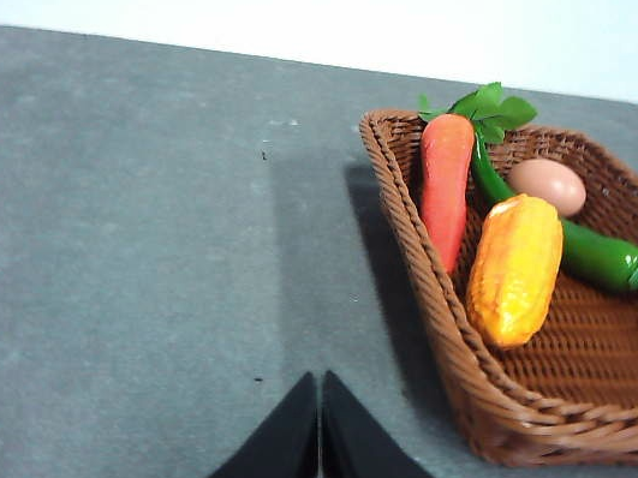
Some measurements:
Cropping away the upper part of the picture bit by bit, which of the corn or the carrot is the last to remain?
The corn.
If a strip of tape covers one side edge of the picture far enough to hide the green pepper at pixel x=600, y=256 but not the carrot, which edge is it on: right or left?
Right.
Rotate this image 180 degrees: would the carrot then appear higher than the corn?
No.
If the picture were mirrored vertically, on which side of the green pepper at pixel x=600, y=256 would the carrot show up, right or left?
Left.
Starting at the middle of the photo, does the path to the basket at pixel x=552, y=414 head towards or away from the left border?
Away from.
